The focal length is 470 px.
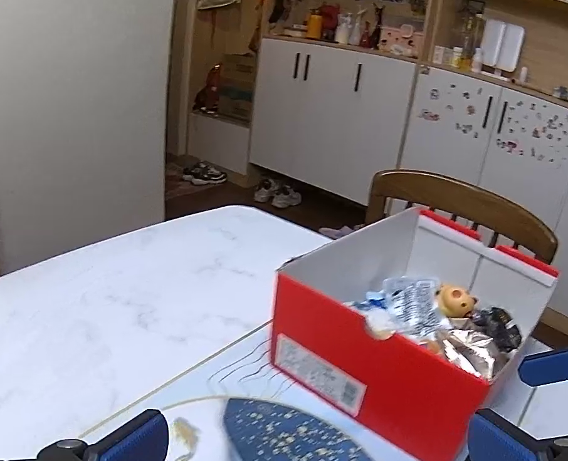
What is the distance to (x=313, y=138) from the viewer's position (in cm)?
258.8

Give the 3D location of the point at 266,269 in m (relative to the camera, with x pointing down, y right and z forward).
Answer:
(0.052, -0.024, 0.639)

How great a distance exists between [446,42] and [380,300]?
78.09 inches

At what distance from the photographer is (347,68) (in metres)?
2.327

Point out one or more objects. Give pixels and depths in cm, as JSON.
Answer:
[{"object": "small yellow-headed toy", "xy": [456, 297], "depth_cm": 52.5}, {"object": "red cardboard box", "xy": [387, 386], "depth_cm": 36.5}]

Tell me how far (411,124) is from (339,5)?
1015 millimetres

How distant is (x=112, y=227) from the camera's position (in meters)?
1.413

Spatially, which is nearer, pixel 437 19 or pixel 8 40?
pixel 8 40

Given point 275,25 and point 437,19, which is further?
point 275,25

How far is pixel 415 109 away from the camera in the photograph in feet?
7.031

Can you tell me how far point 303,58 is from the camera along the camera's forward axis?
2483 mm

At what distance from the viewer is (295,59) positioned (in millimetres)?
2525

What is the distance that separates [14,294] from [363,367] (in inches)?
17.20

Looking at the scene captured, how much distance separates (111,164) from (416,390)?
121.2 centimetres

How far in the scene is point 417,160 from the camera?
220.2cm

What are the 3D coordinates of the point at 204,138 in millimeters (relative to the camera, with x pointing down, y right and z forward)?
(-647, -557, 3206)

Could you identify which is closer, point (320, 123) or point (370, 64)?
point (370, 64)

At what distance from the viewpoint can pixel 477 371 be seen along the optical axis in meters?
0.437
